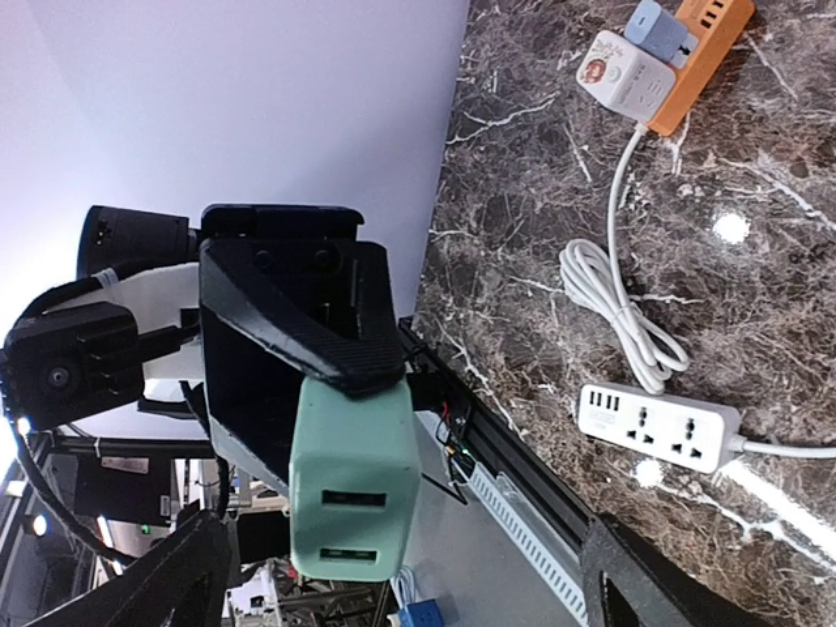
[INFO] wrist-cam gripper alignment to the orange power strip at column 715, row 22 (centimeters; count right and up as positive): [+25.0, +19.4]
[INFO] the white power strip at column 677, row 430 lateral displacement relative to the gripper (centimeters; count right as positive): +21.6
[INFO] the orange power strip at column 715, row 22 distance to camera (centimeters): 25.0
[INFO] the white power strip at column 677, row 430 approach-axis distance ahead of gripper (centimeters): 17.4
